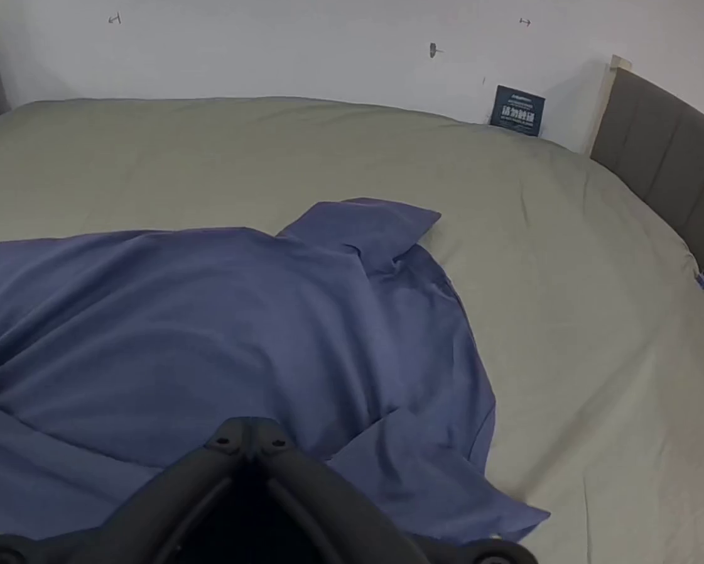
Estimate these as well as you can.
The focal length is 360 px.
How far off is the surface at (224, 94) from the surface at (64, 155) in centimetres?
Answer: 56.4
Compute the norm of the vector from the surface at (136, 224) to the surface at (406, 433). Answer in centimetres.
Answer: 41.3
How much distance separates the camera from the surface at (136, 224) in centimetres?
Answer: 41.3
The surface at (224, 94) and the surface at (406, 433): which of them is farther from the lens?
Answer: surface at (224, 94)
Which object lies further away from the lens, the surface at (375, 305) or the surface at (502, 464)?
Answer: surface at (375, 305)
